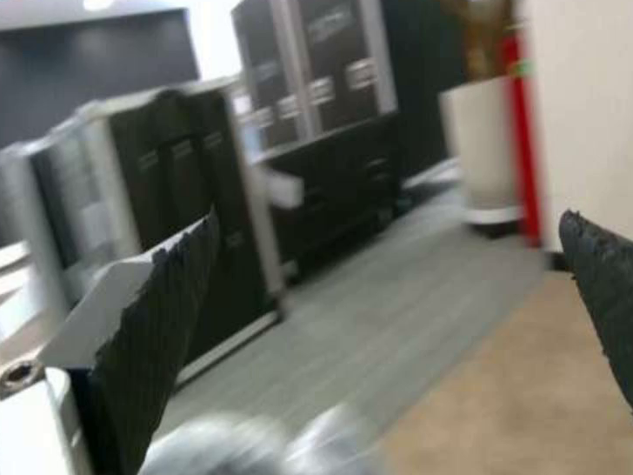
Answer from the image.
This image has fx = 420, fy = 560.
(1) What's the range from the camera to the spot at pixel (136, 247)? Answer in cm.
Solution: 124.0 cm
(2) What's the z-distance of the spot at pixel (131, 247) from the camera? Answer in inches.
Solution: 48.5 in
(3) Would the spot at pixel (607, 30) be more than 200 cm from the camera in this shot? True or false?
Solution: False
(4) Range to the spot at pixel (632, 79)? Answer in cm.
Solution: 89.2 cm
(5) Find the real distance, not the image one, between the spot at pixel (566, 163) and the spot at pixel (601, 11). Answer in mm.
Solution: 290 mm
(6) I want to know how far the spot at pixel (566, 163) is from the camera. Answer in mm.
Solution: 1065 mm
